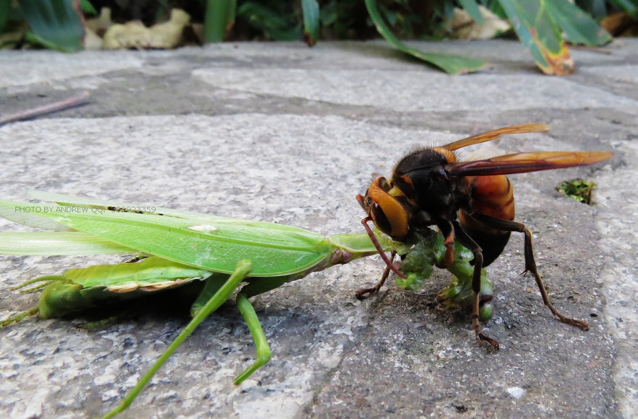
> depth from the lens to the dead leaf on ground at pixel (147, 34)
47 cm
